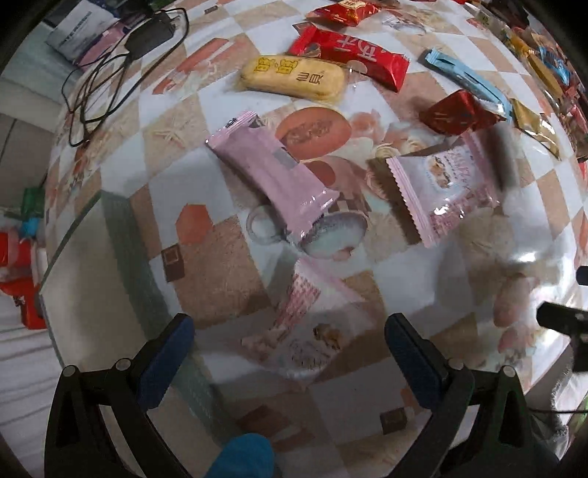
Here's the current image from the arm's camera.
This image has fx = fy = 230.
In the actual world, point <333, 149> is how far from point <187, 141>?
23.1 cm
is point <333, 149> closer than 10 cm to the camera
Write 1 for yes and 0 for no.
0
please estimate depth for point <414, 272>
26.0 cm
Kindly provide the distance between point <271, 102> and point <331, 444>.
54.4 cm
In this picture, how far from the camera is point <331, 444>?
24.8 cm
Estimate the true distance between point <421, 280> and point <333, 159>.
19.5 cm
